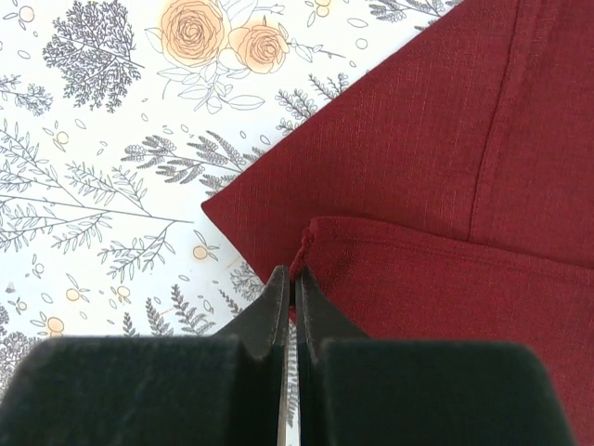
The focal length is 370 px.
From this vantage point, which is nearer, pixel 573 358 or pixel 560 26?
pixel 560 26

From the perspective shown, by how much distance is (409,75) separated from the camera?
201 millimetres

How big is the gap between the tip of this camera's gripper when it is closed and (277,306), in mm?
50

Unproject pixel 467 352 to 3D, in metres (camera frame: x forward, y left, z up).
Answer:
(0.034, -0.016, -0.012)

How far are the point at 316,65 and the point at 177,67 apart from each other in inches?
3.11

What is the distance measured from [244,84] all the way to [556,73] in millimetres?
169

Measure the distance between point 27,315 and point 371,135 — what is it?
245 mm

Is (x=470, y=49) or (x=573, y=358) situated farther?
(x=573, y=358)

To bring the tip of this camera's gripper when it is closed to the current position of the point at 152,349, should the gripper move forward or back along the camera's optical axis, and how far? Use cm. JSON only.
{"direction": "back", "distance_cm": 11.5}

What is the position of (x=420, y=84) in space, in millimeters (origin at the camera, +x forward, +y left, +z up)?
(202, -69, 80)

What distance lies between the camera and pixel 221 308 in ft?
0.730

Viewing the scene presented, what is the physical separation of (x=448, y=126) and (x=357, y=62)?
6.3 cm

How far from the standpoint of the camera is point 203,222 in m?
0.217

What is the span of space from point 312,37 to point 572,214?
0.178 meters

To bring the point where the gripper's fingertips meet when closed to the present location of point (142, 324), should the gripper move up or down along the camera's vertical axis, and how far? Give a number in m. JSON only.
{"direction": "down", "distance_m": 0.042}

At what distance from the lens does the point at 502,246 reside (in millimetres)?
215

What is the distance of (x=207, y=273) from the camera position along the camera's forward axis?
8.68 inches

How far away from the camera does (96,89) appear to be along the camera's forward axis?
0.212m

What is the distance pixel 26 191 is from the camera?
0.222 m

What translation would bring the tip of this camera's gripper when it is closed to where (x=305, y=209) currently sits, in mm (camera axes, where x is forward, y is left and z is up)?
(71, -6, 30)

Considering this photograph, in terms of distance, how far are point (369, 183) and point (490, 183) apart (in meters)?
0.069

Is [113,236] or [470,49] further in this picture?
[113,236]

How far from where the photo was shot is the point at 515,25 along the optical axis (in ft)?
0.629

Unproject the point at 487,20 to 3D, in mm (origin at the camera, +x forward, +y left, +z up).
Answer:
(192, -101, 110)

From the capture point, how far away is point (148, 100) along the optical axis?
0.690ft
